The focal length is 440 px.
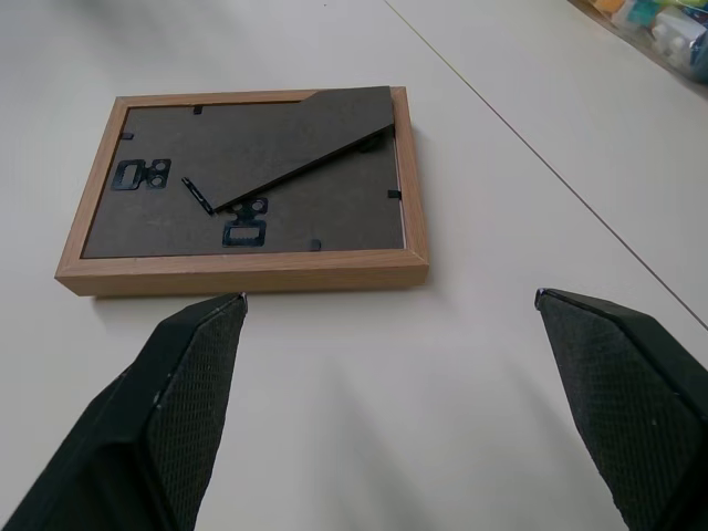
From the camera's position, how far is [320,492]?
163 millimetres

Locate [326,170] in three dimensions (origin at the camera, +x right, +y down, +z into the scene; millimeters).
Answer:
(-11, -47, 220)

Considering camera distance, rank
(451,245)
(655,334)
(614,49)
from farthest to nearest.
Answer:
(614,49), (451,245), (655,334)

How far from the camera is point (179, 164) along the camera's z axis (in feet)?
0.729

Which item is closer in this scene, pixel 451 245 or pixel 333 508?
pixel 333 508

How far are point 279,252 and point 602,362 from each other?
0.473 ft

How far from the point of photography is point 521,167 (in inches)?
9.90

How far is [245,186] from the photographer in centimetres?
21.2

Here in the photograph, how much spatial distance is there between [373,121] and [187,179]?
3.97 inches

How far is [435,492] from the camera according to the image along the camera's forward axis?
16.2cm

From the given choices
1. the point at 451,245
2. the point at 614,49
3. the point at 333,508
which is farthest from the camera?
the point at 614,49

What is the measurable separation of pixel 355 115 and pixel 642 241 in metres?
0.165

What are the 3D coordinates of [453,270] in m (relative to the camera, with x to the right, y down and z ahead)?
(0.052, 0.003, 0.217)

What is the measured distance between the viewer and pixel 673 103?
281 mm

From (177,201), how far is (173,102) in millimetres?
73

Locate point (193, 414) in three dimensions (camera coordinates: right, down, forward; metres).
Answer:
(-0.025, 0.024, 0.070)

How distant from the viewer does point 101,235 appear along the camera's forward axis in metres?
0.204

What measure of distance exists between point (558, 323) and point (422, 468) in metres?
0.099

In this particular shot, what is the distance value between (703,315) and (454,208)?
0.128 meters

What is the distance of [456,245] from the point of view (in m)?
0.225

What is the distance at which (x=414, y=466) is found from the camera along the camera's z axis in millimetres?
167

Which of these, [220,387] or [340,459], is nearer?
[220,387]

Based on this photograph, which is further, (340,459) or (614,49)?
(614,49)
